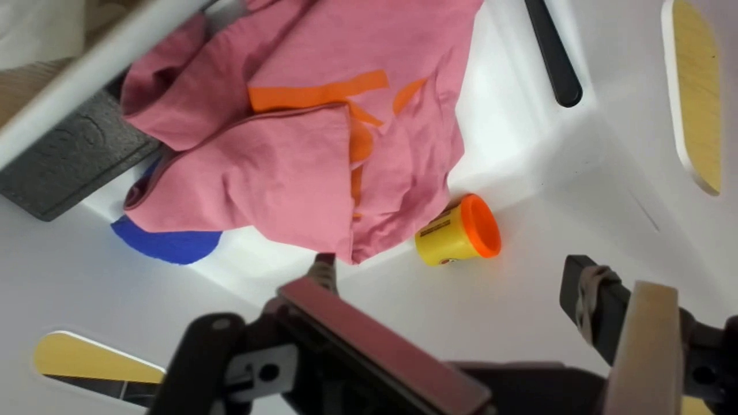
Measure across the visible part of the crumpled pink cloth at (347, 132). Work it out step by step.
Real size: about 18.9 cm
Edge pixels: (143, 132), (460, 132)
Size in pixels = 460 - 143 = 317 px
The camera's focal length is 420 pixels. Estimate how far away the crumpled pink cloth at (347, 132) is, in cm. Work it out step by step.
Distance from the camera = focal length * real size / size in pixels = 420 * 18.9 / 317 = 25.0 cm
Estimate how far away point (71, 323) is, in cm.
28.0
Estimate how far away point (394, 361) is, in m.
0.084
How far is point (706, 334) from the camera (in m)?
0.115
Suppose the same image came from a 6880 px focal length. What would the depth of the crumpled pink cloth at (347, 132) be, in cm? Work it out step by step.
Distance from the camera = focal length * real size / size in pixels = 6880 * 18.9 / 317 = 410.2 cm
